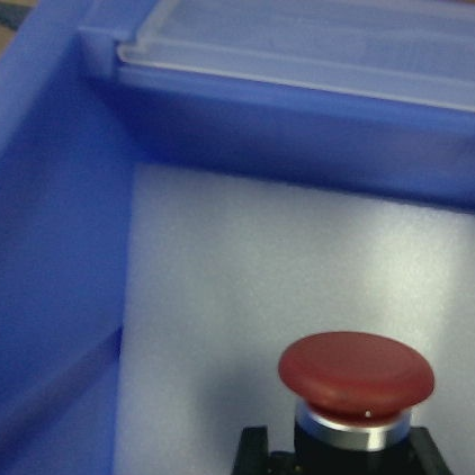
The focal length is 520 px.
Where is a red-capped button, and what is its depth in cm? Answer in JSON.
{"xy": [355, 376], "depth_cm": 12.6}
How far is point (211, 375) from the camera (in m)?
0.17
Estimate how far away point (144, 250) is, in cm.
16.0
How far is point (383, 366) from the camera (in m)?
0.13
